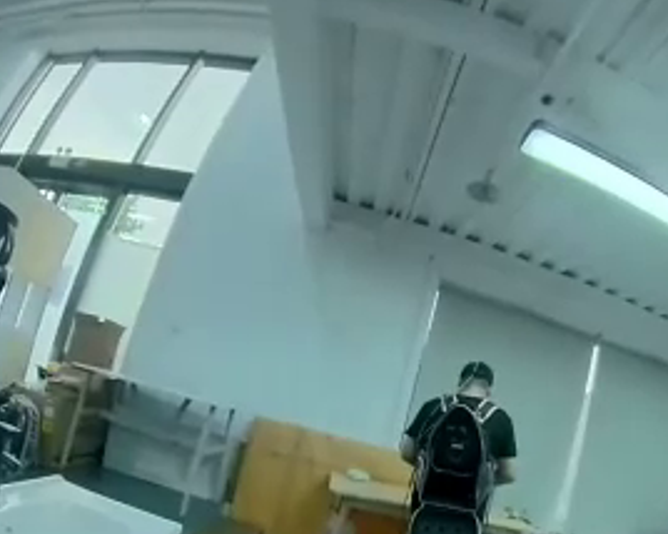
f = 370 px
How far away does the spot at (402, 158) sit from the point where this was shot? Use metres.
2.77
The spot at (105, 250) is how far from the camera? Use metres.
3.83
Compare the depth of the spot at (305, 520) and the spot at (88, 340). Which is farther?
spot at (88, 340)
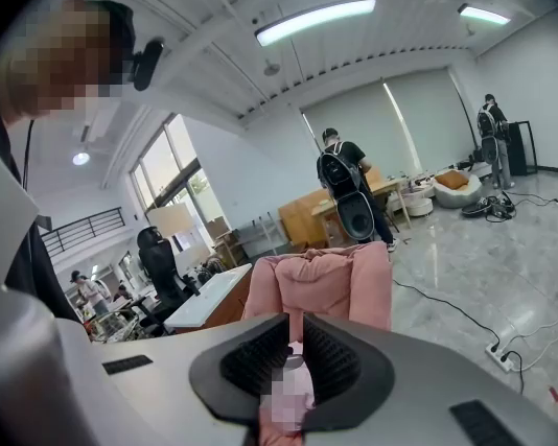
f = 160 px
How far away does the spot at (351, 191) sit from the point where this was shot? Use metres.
1.45
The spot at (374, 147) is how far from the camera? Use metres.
2.59
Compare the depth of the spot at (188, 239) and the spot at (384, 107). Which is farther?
spot at (188, 239)
